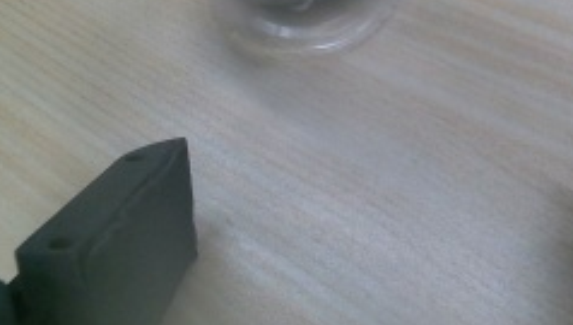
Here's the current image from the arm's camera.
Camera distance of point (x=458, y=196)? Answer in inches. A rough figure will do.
4 in
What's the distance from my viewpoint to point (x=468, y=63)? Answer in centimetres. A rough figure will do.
12 cm
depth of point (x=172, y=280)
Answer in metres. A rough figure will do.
0.09 m
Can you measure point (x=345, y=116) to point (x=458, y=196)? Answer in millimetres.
31 mm
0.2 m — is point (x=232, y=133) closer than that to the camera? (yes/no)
yes
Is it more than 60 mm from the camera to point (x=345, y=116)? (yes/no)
yes
